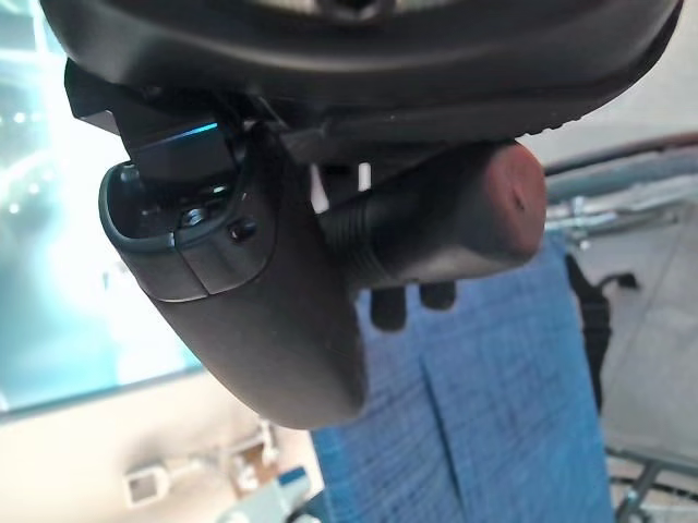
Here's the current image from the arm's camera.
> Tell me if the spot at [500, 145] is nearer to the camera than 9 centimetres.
Yes.
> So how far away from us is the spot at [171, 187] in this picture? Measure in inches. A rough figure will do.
Around 2 inches.
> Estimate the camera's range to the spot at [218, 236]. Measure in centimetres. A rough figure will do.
Around 5 centimetres.
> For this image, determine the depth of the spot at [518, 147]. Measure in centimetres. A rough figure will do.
Around 7 centimetres.
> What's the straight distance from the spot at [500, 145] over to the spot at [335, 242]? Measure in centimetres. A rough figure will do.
Around 4 centimetres.
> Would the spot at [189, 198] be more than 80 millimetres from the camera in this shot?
No.
